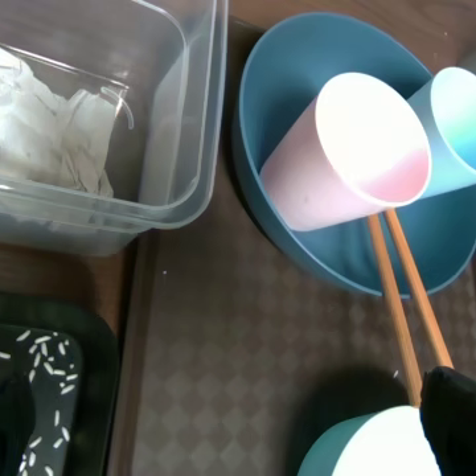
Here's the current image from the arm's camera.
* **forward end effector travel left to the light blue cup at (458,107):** 23 cm
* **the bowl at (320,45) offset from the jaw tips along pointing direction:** 27 cm
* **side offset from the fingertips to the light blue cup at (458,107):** Right 16 cm
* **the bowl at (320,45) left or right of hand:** Right
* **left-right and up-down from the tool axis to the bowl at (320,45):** Right 7 cm and up 6 cm
